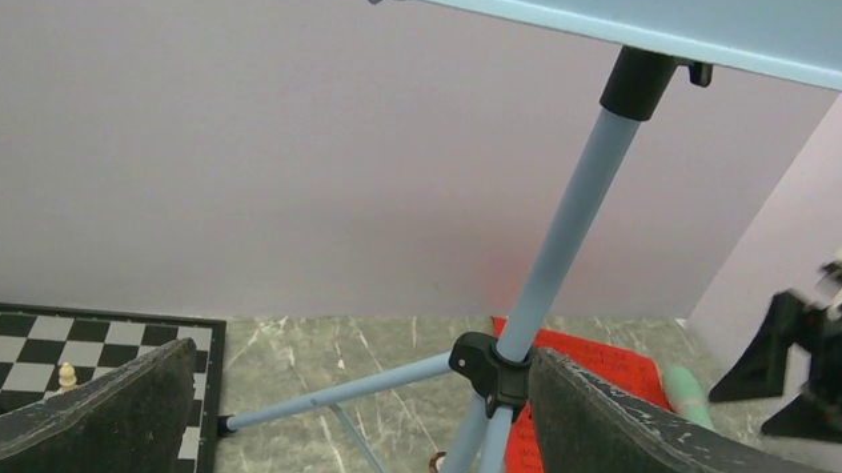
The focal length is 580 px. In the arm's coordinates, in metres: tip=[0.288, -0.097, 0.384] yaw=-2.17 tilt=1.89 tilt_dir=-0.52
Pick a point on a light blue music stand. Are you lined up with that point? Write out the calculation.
Light blue music stand: at (838, 27)
Where the gripper would land if lowered straight down: below the picture
Offset right in the picture ≈ 0.151 m
Offset up in the picture ≈ 0.109 m
Picture right, in the arm's axes = (cos(yaw), sin(yaw)) = (cos(-2.17), sin(-2.17)) = (-0.564, -0.826)
Picture up, in the arm's axes = (-sin(yaw), cos(yaw)) = (0.826, -0.564)
Move = offset right × picture right + offset up × picture up = 0.151 × (-0.564, -0.826) + 0.109 × (0.826, -0.564) = (0.005, -0.186) m
Target = tip + move = (0.288, -0.097) + (0.005, -0.186) = (0.293, -0.283) m
Length of the move = √(0.005² + (-0.186)²) = 0.186 m
Lined up (within 0.02 m)? 0.186 ≥ 0.02, so no
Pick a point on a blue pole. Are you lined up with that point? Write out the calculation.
Blue pole: at (614, 129)
Where the gripper would land if lowered straight down: below the picture
Offset right in the picture ≈ 0.104 m
Offset up in the picture ≈ 0.144 m
Picture right, in the arm's axes = (cos(yaw), sin(yaw)) = (cos(-2.17), sin(-2.17)) = (-0.564, -0.826)
Picture up, in the arm's axes = (-sin(yaw), cos(yaw)) = (0.826, -0.564)
Move = offset right × picture right + offset up × picture up = 0.104 × (-0.564, -0.826) + 0.144 × (0.826, -0.564) = (0.060, -0.167) m
Target = tip + move = (0.288, -0.097) + (0.060, -0.167) = (0.348, -0.264) m
Length of the move = √(0.060² + (-0.167)²) = 0.177 m
Lined up (within 0.02 m)? 0.177 ≥ 0.02, so no
